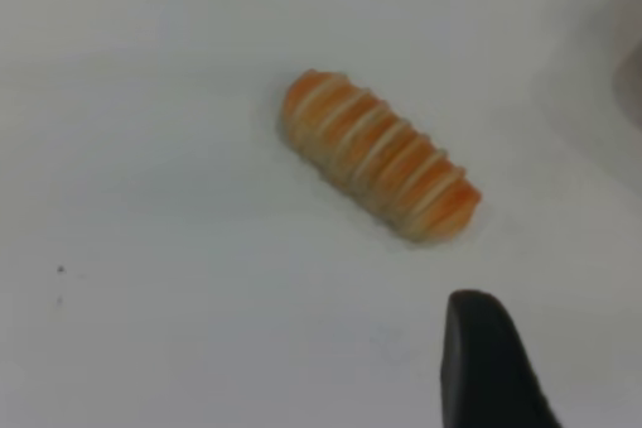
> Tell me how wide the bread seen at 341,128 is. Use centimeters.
Approx. 6 centimeters
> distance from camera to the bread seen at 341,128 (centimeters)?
Approx. 50 centimeters
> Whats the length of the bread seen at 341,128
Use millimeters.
Approx. 144 millimeters
